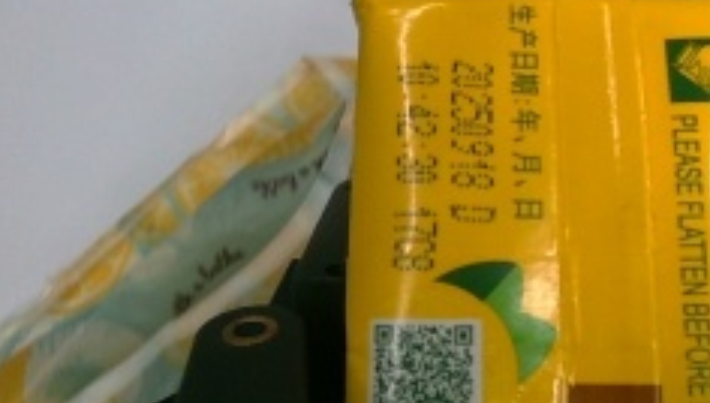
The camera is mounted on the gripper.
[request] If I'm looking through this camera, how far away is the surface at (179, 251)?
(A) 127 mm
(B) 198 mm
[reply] (B) 198 mm
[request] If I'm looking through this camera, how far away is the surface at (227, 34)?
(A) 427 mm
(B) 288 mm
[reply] (B) 288 mm
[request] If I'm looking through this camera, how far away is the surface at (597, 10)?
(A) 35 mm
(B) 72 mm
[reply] (B) 72 mm
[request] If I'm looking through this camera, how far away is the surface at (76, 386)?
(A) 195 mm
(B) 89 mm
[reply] (A) 195 mm
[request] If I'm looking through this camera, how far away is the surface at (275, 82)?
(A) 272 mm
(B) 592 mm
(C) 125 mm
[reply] (A) 272 mm
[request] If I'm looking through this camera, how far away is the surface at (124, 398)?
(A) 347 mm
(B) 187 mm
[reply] (B) 187 mm
